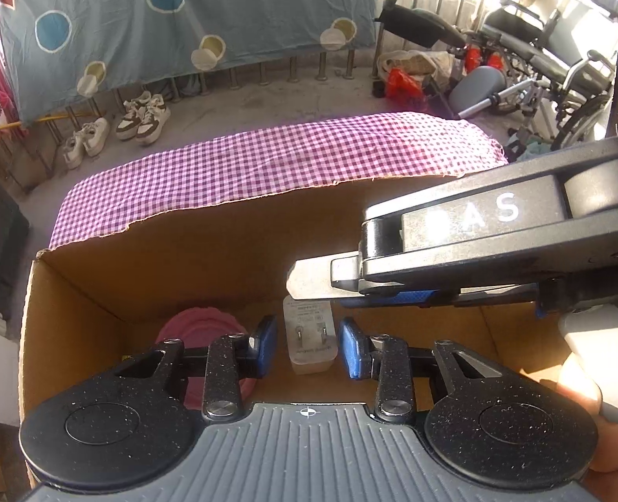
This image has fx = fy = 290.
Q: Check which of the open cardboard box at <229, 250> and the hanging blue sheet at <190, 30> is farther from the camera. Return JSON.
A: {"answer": "hanging blue sheet"}
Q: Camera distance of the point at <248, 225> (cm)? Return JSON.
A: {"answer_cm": 15}
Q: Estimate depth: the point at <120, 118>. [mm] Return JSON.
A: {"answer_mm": 1052}
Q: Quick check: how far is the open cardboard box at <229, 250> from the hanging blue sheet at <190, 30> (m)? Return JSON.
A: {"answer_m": 1.19}
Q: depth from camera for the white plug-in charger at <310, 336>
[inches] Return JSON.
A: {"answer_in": 6}
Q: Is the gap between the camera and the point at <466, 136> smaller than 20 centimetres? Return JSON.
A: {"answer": false}
